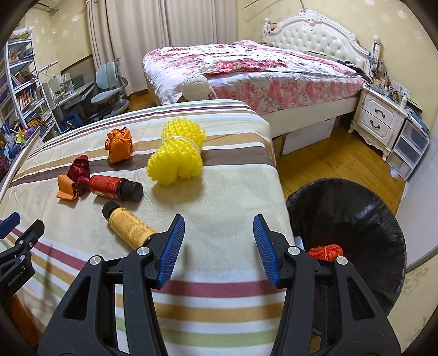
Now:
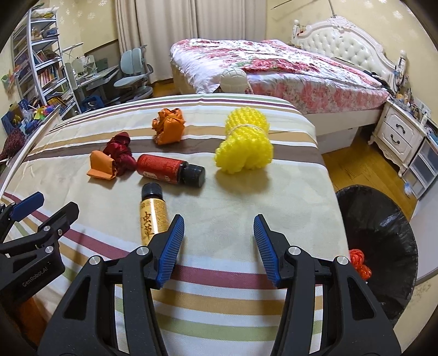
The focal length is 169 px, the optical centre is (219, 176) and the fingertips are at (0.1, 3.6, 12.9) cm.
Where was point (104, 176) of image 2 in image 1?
[67, 197]
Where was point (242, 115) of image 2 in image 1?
[171, 128]
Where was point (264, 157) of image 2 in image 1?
[192, 166]
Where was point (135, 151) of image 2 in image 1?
[93, 171]
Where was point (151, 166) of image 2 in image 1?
[98, 185]
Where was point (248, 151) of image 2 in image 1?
[175, 162]
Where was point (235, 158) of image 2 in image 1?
[165, 171]
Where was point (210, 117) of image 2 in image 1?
[159, 130]
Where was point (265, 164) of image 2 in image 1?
[200, 172]
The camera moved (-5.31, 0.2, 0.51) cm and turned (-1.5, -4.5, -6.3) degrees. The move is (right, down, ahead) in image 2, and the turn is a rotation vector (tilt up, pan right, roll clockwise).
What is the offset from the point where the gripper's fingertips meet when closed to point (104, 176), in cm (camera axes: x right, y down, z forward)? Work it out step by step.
Same point in image 1: (67, 197)
Lens distortion: too large to triangulate
Depth by eye: about 16.2 cm
Right of the camera: about -13.3 cm
Down from the camera: about 0.0 cm
From the fingertips = (right, down, depth) - fingertips = (-13.3, 0.0, 16.2) - (0.1, 3.6, 12.9) = (-13.4, -3.6, 3.3) cm
Between the fingers? no
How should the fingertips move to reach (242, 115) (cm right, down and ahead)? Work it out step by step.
Same point in image 1: (171, 128)
Lens distortion: small
Without the rotation = (171, 128) rotated by (1.5, 4.5, 6.3) degrees = (190, 120)
Parallax in x = 190 - 242 = -52 px
Pixels from centre = 190 - 219 = -29 px
Depth = (focal length * move right - pixels from centre * move ahead) / parallax = (169 * (-5.31) - (-29) * 0.51) / (-52) = (-897.39 - (-14.79)) / (-52) = -882.6 / (-52) = 17.0 cm
Right of the camera: about 2.4 cm
Down from the camera: about -6.5 cm
From the fingertips = (right, down, depth) - fingertips = (2.4, -6.5, 17.0) - (0.1, 3.6, 12.9) = (2.3, -10.1, 4.1) cm
Between the fingers? no
